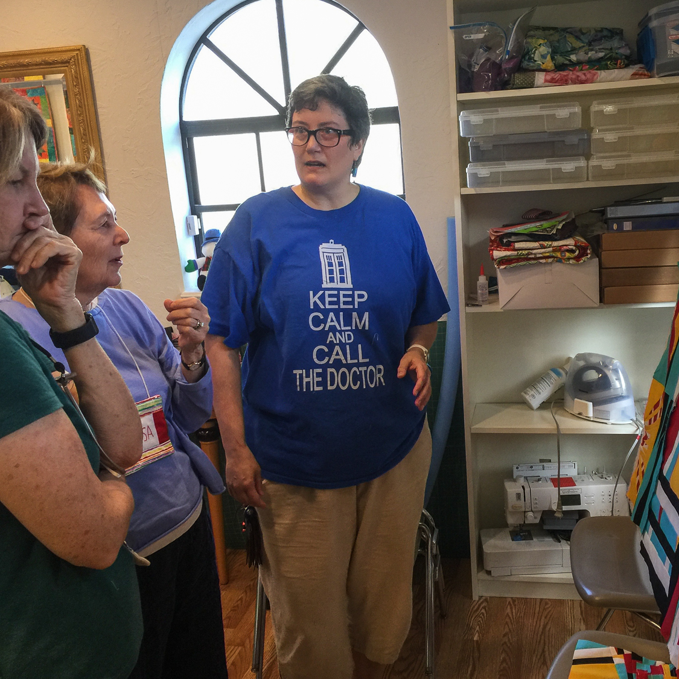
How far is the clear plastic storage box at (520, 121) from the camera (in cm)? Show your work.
Edge pixels: (459, 124), (581, 114)
Physical size ≈ 38.9 cm
Size in pixels = √((581 − 459)² + (124 − 114)²) = 122 px
Focal length ≈ 590 px
Distance = focal length × physical size / size in pixels = 590 × 38.9 / 122 = 188.1 cm
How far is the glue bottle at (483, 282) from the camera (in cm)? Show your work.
Edge pixels: (481, 265), (482, 305)
Physical size ≈ 14.3 cm
Size in pixels = √((482 − 481)² + (305 − 265)²) = 40 px
Distance = focal length × physical size / size in pixels = 590 × 14.3 / 40 = 210.9 cm
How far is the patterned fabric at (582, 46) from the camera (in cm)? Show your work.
Edge pixels: (523, 50), (630, 49)
Physical size ≈ 33.5 cm
Size in pixels = √((630 − 523)² + (50 − 49)²) = 107 px
Distance = focal length × physical size / size in pixels = 590 × 33.5 / 107 = 184.7 cm
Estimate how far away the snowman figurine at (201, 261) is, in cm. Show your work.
Edge pixels: (218, 229), (198, 288)
Physical size ≈ 25.4 cm
Size in pixels = √((218 − 198)² + (288 − 229)²) = 62 px
Distance = focal length × physical size / size in pixels = 590 × 25.4 / 62 = 241.7 cm
